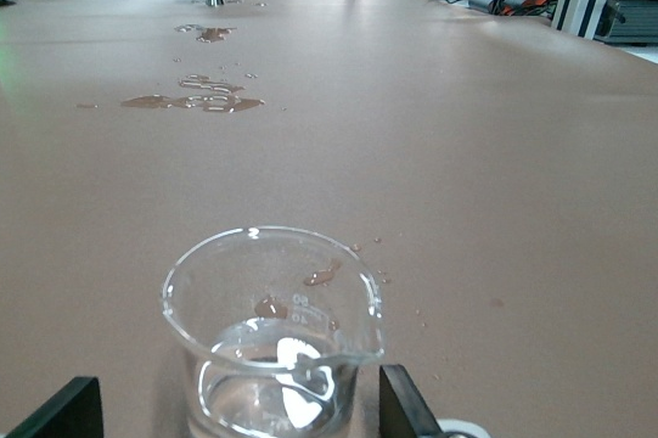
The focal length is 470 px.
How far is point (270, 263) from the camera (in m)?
0.219
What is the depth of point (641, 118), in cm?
39.0
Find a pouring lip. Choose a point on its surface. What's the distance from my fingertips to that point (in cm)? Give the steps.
Where the fingertips would meet: pixel (240, 372), depth ~ 16.4 cm
Pouring lip: pixel (372, 354), depth ~ 17.3 cm
Ahead = object depth - fingertip depth = 17.3 - 16.4 = 0.9 cm
Right of the fingertips ~ 4.8 cm
Down from the fingertips ~ -0.3 cm
Total distance = sqrt(ahead**2 + right**2 + down**2) = sqrt(0.9**2 + 4.8**2 + (-0.3)**2) = 4.9 cm
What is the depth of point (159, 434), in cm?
14.5
